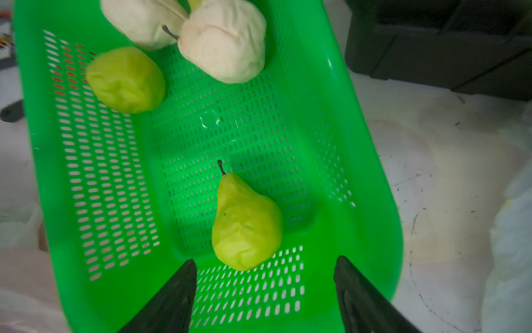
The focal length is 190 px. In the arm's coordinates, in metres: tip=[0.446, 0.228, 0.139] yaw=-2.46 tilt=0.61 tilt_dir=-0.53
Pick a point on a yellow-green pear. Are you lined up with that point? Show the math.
Yellow-green pear: pixel (248, 222)
Where the gripper would land if lowered straight down: (284, 232)
Gap right in the picture ≈ -0.027 m
Gap up in the picture ≈ 0.011 m
Picture right, in the arm's axes = (cos(yaw), sin(yaw)) = (cos(-2.46), sin(-2.46)) = (-0.777, -0.630)
Picture up, in the arm's axes = (-sin(yaw), cos(yaw)) = (0.630, -0.777)
Move = gap right × picture right + gap up × picture up = -0.027 × (-0.777, -0.630) + 0.011 × (0.630, -0.777) = (0.028, 0.008) m
New position = tip + move = (0.446, 0.228) + (0.028, 0.008) = (0.474, 0.236) m
Distance to move = √(0.028² + 0.008²) = 0.029 m
Lined up (within 0.02 m)? 0.029 ≥ 0.02, so no
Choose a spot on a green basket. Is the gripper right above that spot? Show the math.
Green basket: pixel (128, 175)
Where the gripper would land if lowered straight down: (284, 232)
Gap right in the picture ≈ -0.186 m
Gap up in the picture ≈ 0.047 m
Picture right, in the arm's axes = (cos(yaw), sin(yaw)) = (cos(-2.46), sin(-2.46)) = (-0.777, -0.630)
Picture up, in the arm's axes = (-sin(yaw), cos(yaw)) = (0.630, -0.777)
Move = gap right × picture right + gap up × picture up = -0.186 × (-0.777, -0.630) + 0.047 × (0.630, -0.777) = (0.174, 0.081) m
New position = tip + move = (0.446, 0.228) + (0.174, 0.081) = (0.620, 0.309) m
Distance to move = √(0.174² + 0.081²) = 0.192 m
Lined up (within 0.02 m)? 0.192 ≥ 0.02, so no
